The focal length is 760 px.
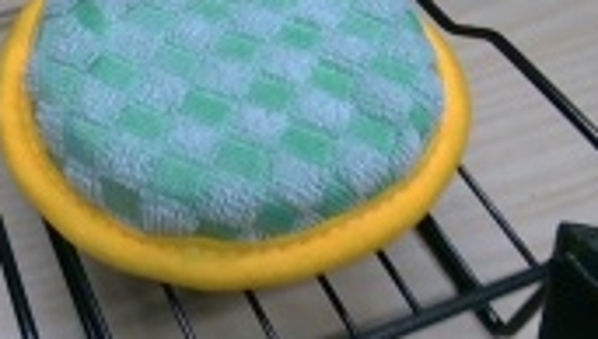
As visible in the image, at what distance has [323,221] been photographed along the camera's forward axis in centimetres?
17.1

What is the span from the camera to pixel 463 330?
0.22m

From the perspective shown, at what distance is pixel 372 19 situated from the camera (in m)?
0.20

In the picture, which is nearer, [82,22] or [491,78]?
[82,22]

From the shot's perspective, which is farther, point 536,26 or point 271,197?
point 536,26

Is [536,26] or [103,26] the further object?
[536,26]

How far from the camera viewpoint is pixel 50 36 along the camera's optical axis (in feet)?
0.59

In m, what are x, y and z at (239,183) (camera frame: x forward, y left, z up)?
(0.164, 0.013, -0.003)

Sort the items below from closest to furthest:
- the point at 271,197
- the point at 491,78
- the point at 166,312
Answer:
the point at 271,197 → the point at 166,312 → the point at 491,78

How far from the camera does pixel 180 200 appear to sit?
16.3cm

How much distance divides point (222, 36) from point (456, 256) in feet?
0.32

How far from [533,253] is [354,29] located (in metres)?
0.10

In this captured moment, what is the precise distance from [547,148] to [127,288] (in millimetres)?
147

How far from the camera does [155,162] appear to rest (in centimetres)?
16.3

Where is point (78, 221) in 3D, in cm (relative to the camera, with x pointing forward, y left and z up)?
(17.0, 5.1, -1.2)

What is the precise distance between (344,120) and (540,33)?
0.502 ft

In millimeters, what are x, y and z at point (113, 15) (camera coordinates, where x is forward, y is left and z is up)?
(187, 47, 38)

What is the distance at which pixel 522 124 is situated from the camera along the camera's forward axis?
0.903 ft

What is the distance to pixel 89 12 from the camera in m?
0.19

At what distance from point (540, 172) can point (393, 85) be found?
97 millimetres

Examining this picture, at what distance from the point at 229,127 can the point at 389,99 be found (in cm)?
3.9

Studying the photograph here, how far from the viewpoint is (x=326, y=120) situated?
178 mm

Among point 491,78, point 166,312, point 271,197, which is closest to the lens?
point 271,197
